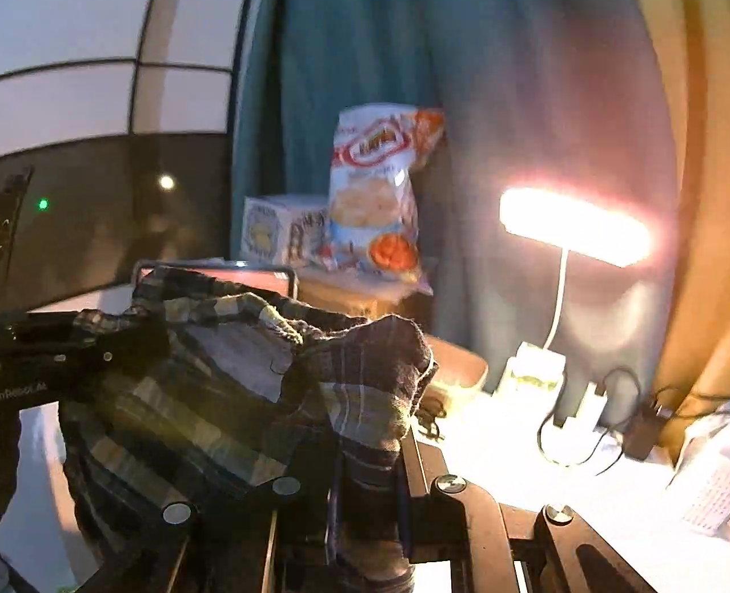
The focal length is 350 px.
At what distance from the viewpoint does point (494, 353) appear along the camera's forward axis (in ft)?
1.609

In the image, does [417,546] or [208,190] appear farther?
[208,190]

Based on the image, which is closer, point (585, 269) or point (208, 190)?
point (585, 269)

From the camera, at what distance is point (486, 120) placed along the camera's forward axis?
401mm

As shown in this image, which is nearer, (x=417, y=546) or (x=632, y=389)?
(x=417, y=546)

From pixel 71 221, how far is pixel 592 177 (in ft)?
2.336

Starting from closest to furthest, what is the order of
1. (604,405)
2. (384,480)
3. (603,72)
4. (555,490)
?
1. (384,480)
2. (603,72)
3. (555,490)
4. (604,405)

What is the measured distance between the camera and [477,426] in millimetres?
436

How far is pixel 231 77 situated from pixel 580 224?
2.046 feet

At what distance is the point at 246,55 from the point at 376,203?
0.404 meters

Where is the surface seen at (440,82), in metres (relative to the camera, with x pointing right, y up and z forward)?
(0.110, 0.318, 0.439)

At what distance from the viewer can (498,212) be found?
42.5 centimetres

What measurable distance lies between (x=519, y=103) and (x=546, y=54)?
80 millimetres

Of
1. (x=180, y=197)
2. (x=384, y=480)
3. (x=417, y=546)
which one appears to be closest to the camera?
(x=417, y=546)

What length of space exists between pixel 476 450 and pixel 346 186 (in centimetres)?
42.3

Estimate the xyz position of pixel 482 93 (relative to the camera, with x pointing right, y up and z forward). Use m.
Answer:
(0.155, 0.274, 0.393)

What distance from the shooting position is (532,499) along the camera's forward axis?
30.6 cm

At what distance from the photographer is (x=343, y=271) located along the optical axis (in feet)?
1.764

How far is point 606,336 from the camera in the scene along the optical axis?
0.354 m

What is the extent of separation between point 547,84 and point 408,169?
238 millimetres

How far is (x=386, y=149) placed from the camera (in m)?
0.500

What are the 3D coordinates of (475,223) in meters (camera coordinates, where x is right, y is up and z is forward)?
(0.150, 0.102, 0.457)

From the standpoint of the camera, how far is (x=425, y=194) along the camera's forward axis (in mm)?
532
